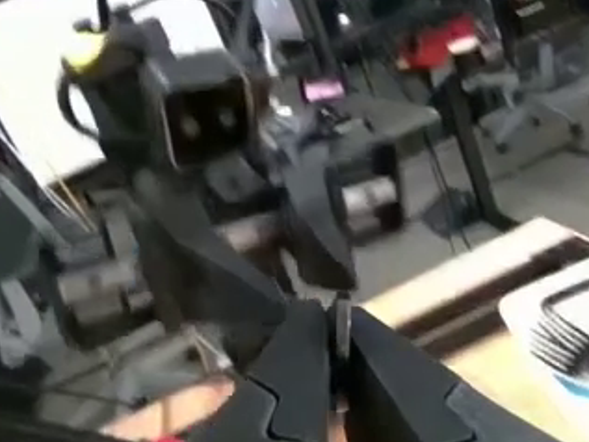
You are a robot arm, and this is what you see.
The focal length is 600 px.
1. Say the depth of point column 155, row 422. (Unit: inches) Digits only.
30
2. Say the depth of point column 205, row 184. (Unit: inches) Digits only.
12
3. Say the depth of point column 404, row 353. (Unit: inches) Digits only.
3
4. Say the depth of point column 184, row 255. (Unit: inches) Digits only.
10
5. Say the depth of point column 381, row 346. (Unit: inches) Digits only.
3
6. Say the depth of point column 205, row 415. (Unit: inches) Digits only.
29
